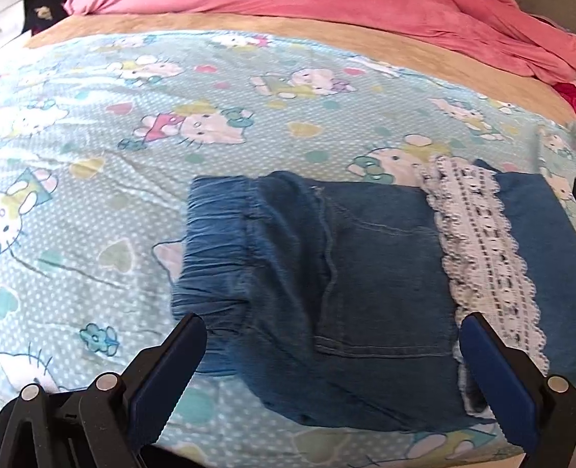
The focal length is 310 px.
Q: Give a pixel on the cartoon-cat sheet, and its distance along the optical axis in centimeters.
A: 138,172, 24.0 cm
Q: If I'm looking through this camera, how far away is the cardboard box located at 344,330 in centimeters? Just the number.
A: can't see any cardboard box
